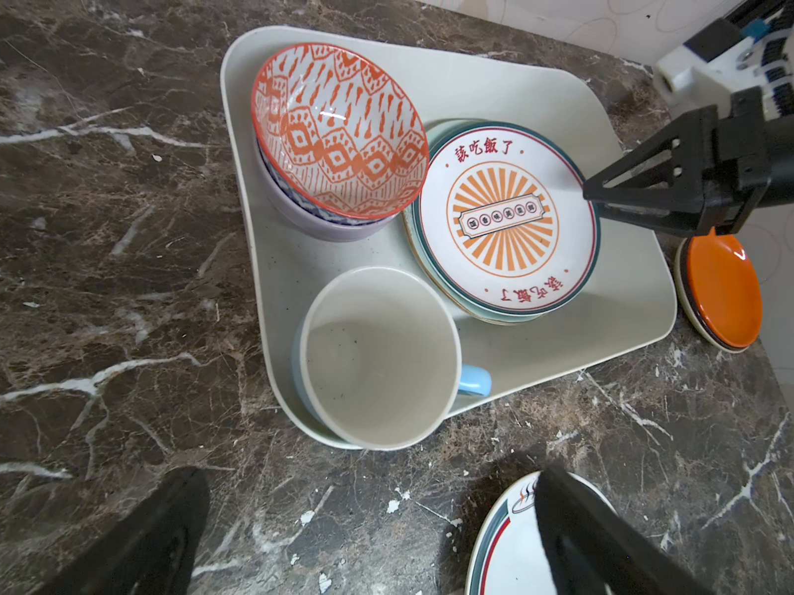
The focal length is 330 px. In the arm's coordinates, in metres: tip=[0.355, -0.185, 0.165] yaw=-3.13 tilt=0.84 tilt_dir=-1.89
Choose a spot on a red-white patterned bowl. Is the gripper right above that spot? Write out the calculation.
Red-white patterned bowl: pixel (339, 127)
Going straight down, the gripper lands at: (288, 444)
Error right in the image ≈ 0.015 m
Error up in the image ≈ 0.215 m
Image right, in the arm's axes = (cos(yaw), sin(yaw)) = (cos(-3.13), sin(-3.13)) = (-1.000, -0.012)
Image up, in the arm's axes = (-sin(yaw), cos(yaw)) = (0.012, -1.000)
Move = error right · image right + error up · image up = 0.015 · (-1.000, -0.012) + 0.215 · (0.012, -1.000) = (-0.012, -0.215) m
New position = tip + move = (0.355, -0.185) + (-0.012, -0.215) = (0.343, -0.400) m
Distance to move = √((-0.012)² + (-0.215)²) = 0.215 m
Lined up (within 0.02 m)? 0.215 ≥ 0.02, so no
